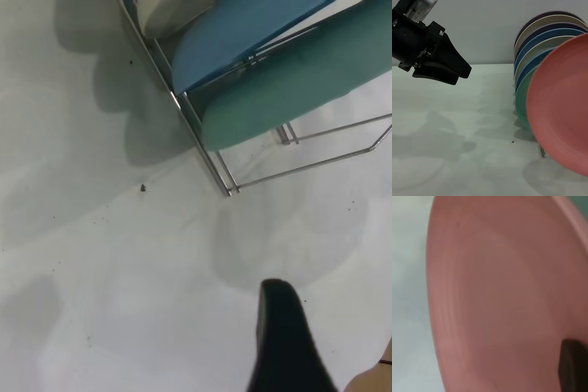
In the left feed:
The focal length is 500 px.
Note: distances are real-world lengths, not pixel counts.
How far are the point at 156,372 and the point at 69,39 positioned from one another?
0.200 metres

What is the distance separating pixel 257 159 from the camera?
379 millimetres

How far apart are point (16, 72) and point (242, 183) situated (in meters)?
0.173

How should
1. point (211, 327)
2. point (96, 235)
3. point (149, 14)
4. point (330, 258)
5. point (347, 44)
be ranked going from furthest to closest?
1. point (330, 258)
2. point (211, 327)
3. point (96, 235)
4. point (149, 14)
5. point (347, 44)

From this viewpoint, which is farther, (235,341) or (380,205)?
(380,205)

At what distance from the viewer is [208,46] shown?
23.2 centimetres

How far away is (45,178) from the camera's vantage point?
265mm

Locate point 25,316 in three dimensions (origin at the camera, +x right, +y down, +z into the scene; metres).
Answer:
(-0.085, 0.060, 0.247)

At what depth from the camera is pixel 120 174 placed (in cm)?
29.7

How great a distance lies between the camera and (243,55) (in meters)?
0.224

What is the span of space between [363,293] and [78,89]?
12.31 inches

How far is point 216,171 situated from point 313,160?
120 mm

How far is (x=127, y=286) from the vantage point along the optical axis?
0.290m

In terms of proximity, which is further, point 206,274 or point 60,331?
point 206,274

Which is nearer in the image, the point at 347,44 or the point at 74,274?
the point at 347,44

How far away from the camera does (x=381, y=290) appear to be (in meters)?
0.476

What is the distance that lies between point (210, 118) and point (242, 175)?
101 mm

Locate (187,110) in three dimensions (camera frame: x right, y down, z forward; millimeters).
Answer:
(-6, -57, 328)

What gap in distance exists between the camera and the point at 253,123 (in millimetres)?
234

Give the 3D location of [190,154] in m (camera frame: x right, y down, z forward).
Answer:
(-0.004, -0.028, 0.336)

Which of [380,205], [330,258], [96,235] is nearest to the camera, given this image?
[96,235]

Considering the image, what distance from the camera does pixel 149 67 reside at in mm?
323

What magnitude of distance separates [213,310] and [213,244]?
4.3 cm
